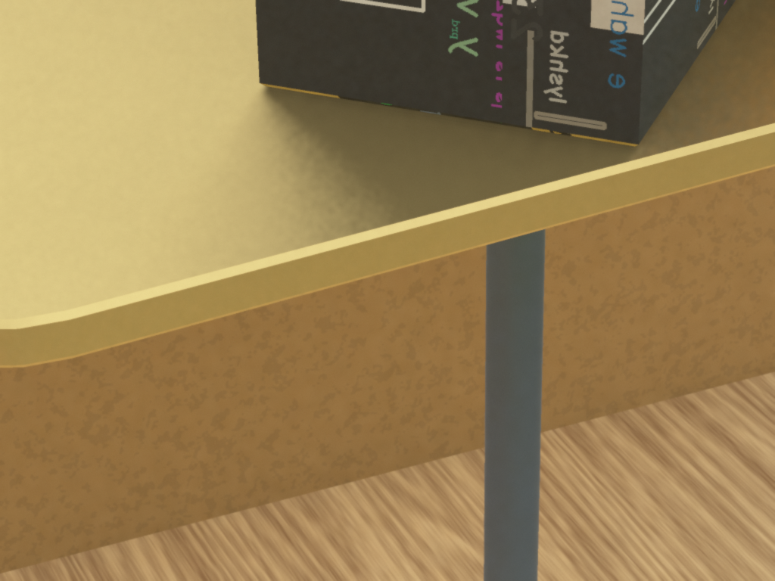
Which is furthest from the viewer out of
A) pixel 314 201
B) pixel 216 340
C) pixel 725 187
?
pixel 725 187

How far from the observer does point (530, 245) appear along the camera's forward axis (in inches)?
17.74

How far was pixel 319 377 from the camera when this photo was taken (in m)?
0.648

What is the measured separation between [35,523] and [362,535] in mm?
92

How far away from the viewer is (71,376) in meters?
0.615

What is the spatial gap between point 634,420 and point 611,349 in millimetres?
25

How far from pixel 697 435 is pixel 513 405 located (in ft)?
0.757

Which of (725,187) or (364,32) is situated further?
(725,187)

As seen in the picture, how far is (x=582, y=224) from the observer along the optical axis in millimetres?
660

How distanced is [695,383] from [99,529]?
19.2 centimetres

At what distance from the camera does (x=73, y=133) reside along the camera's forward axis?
370 mm

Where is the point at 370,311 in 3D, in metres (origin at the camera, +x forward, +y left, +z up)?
(0.644, 0.005, -0.006)

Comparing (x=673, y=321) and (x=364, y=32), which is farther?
(x=673, y=321)

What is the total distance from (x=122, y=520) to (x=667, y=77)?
1.030 feet

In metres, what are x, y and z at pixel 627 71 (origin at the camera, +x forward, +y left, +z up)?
(0.356, -0.037, 0.034)

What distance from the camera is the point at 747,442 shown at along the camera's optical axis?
0.685 metres

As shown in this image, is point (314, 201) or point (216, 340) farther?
point (216, 340)

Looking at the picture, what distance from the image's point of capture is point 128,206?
348 millimetres

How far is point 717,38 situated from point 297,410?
0.277 metres

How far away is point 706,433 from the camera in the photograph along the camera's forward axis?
2.263ft

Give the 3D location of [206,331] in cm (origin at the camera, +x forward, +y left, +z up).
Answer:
(62.5, 5.0, -1.1)

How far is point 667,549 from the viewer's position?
0.640 meters

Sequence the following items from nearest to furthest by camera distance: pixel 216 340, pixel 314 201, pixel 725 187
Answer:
pixel 314 201, pixel 216 340, pixel 725 187
